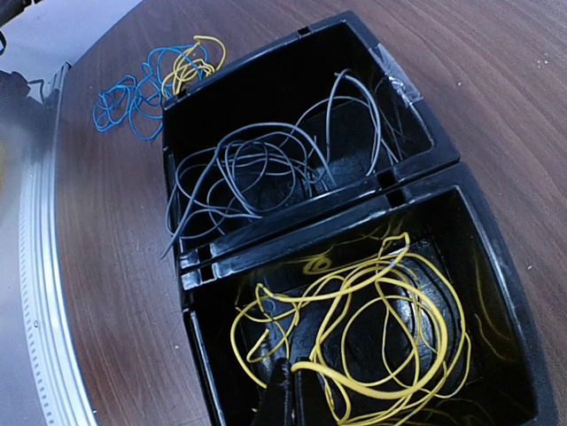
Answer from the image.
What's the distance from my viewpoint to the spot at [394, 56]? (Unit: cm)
That's 22.8 centimetres.

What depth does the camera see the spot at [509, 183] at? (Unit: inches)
6.6 inches or so.

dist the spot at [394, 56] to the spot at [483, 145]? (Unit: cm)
I'd say 11.1 centimetres.

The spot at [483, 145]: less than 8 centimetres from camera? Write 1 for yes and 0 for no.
0

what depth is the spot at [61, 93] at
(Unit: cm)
The depth is 48.1 centimetres.

